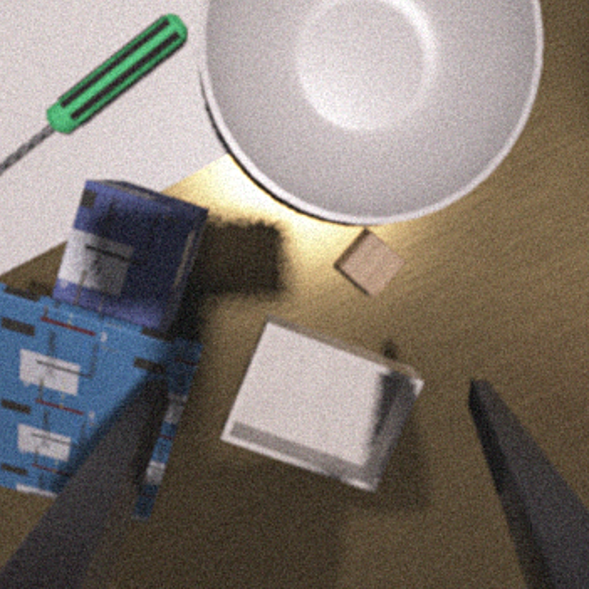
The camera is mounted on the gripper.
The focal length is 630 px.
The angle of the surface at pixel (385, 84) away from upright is 90°.
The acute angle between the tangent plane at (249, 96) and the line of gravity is 45°.
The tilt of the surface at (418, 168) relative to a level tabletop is 44°.
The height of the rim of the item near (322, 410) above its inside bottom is 0.021 m.
